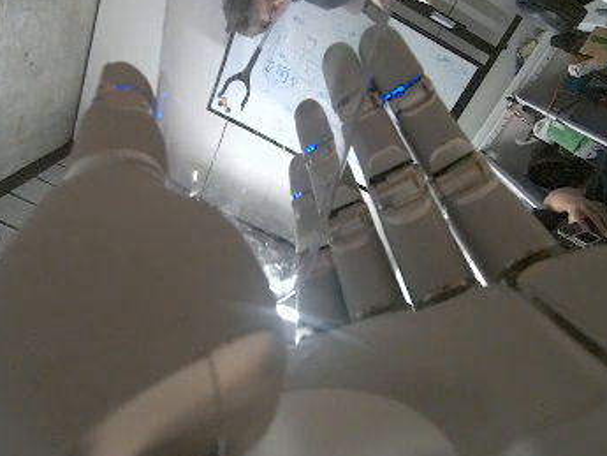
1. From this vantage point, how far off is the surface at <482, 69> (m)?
~1.950 m
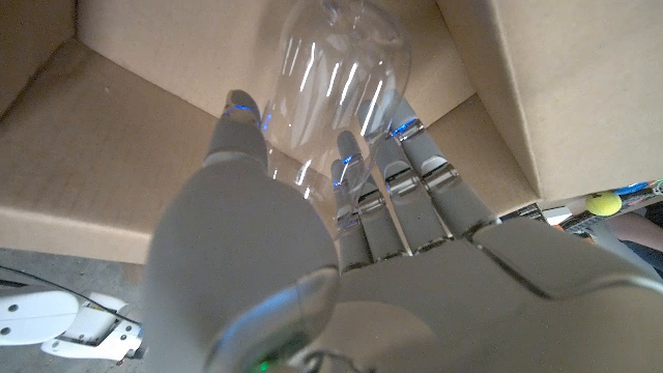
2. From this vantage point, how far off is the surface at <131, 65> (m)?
~0.189 m
